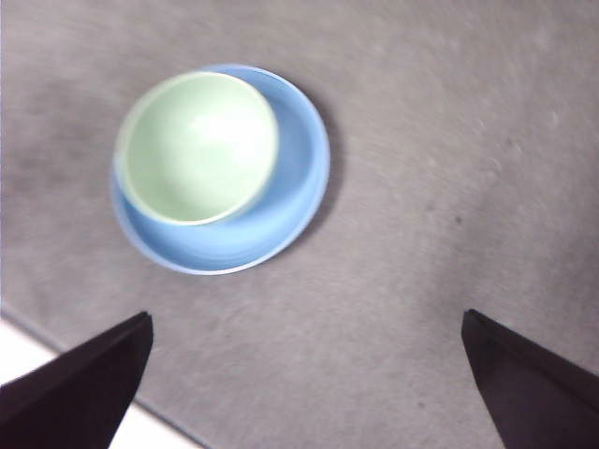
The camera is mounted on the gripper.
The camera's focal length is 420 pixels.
Is the closest approach of the TCP's axis to the plate at pixel (x=299, y=179) within 39 mm? Return a boolean.
true
Along the tool's pointing axis, how far past the tip is the plate at pixel (x=299, y=179), in millimeters?
About 261 mm.
Relative to the TCP, is the bowl at pixel (x=198, y=149) off to the right? Return a boolean.
false
Along the tool's pointing axis, how far past the tip is the bowl at pixel (x=198, y=149), in millimeters?
Something like 289 mm.
